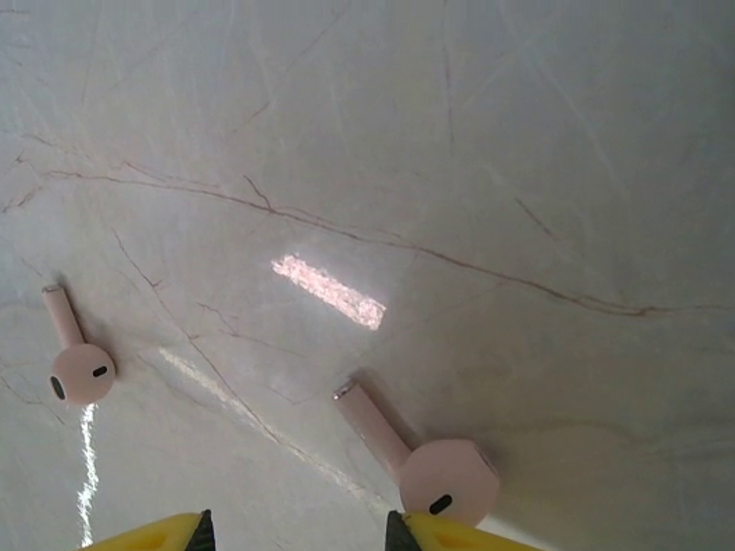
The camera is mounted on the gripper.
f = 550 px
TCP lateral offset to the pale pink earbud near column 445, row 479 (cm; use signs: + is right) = +2.5
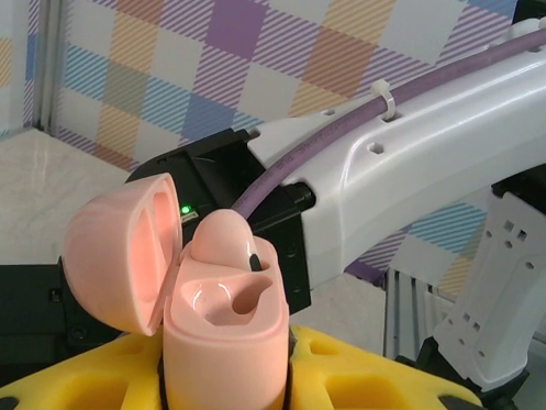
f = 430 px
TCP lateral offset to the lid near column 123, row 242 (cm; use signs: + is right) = -1.5
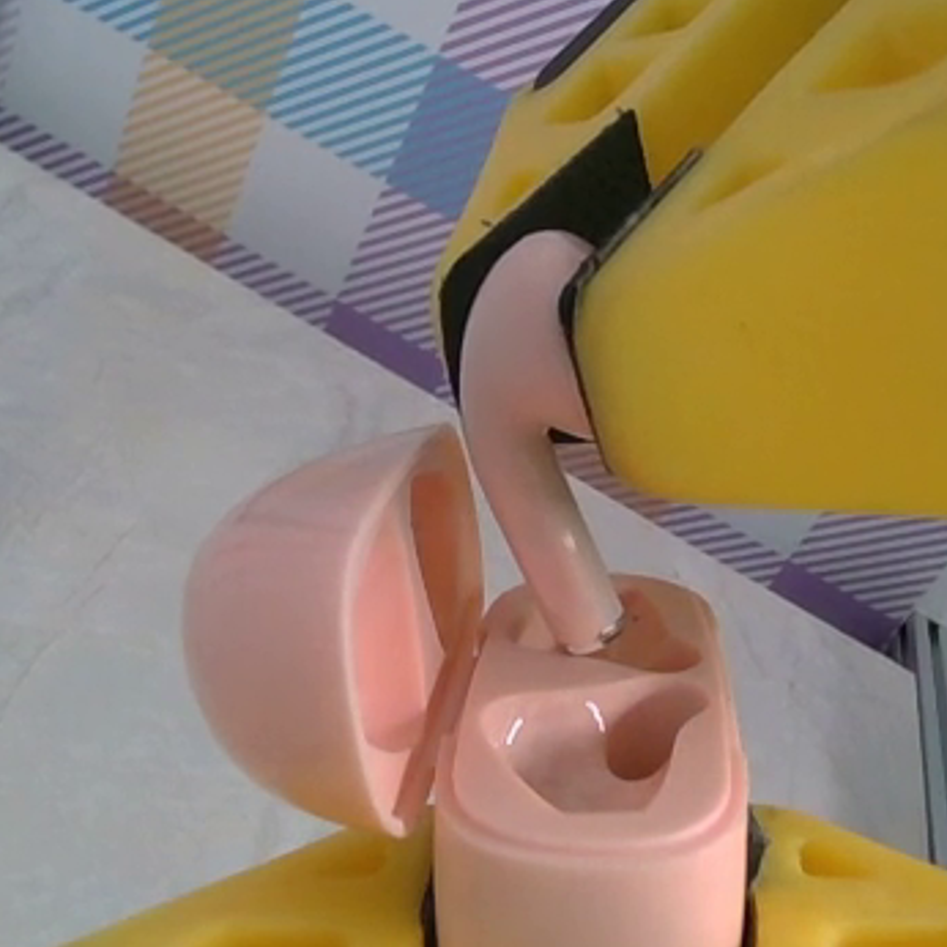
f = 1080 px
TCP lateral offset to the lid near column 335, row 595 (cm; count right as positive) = -1.5
